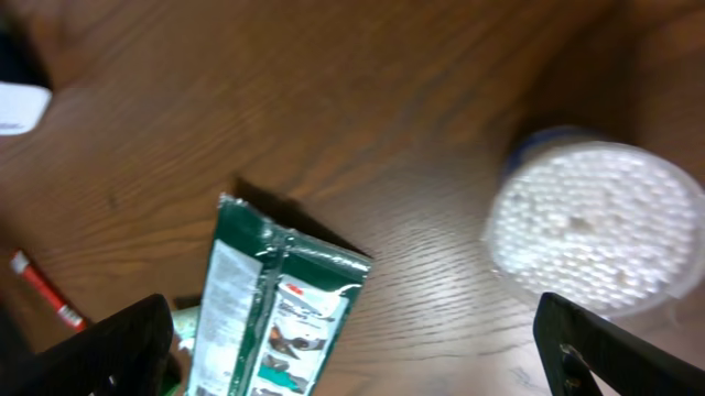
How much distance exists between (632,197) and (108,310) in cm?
58.6

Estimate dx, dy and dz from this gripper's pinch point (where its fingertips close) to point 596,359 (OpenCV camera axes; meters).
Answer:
(0.045, -0.005, -0.030)

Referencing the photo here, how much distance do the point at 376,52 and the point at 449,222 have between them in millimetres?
130

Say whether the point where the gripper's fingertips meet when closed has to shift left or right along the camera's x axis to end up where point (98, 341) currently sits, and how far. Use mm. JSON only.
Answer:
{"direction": "left", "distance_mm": 50}

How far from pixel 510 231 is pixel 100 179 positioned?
1.409 feet

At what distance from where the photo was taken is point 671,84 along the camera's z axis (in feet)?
0.614

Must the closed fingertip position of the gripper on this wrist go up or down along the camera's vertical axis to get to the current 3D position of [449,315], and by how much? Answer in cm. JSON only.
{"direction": "down", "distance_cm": 5.9}

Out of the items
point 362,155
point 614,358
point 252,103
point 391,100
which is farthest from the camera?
point 252,103

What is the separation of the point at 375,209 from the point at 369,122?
6.7 centimetres

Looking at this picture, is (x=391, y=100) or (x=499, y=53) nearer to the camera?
(x=499, y=53)

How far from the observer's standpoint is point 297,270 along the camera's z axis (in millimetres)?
301

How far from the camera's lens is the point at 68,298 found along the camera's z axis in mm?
521

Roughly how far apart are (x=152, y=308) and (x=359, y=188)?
201 millimetres

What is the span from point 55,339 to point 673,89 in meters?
0.818

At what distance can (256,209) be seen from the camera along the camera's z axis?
30.4 centimetres

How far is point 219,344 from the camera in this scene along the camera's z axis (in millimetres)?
355

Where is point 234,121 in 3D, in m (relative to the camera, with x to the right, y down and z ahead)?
(-0.098, -0.064, 0.305)

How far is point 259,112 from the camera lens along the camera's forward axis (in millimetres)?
292

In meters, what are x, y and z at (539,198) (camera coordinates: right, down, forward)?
(0.082, 0.001, 0.154)

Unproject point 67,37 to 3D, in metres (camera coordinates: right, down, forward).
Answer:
(-0.280, -0.158, 0.352)

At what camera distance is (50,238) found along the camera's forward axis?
1.599 ft

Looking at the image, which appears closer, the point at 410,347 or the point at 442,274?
the point at 442,274

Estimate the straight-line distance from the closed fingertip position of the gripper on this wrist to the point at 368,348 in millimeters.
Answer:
255

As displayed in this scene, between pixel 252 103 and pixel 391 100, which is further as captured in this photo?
pixel 252 103

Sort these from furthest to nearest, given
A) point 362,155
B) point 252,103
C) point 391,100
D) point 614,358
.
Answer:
point 252,103
point 362,155
point 391,100
point 614,358

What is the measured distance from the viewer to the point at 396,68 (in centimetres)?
23.9

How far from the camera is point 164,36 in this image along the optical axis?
30.5cm
